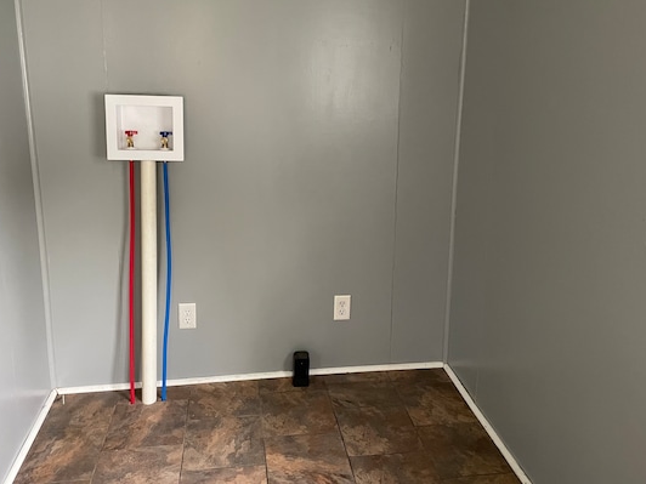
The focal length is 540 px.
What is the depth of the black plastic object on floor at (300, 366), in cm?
235.5
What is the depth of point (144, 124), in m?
2.049
